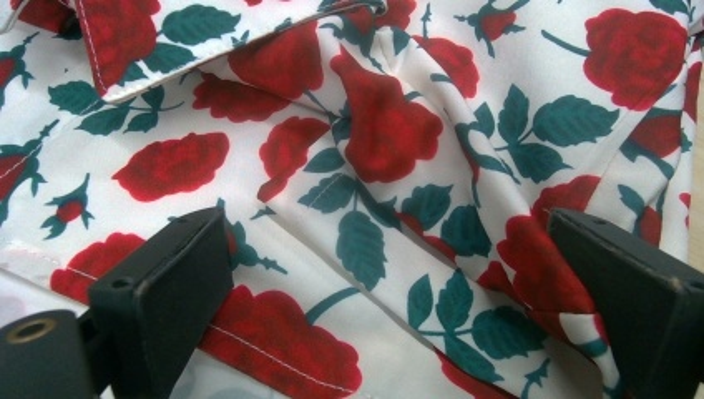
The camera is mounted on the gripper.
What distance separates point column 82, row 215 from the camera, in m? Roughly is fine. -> ~0.11 meters
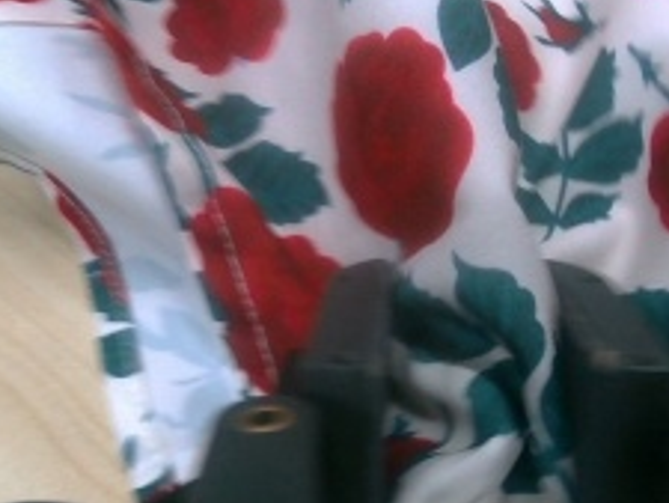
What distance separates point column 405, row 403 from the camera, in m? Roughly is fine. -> ~0.09 meters
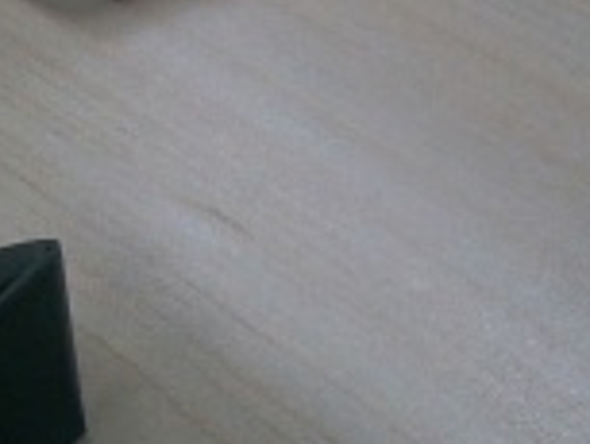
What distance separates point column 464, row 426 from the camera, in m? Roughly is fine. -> ~0.10 meters
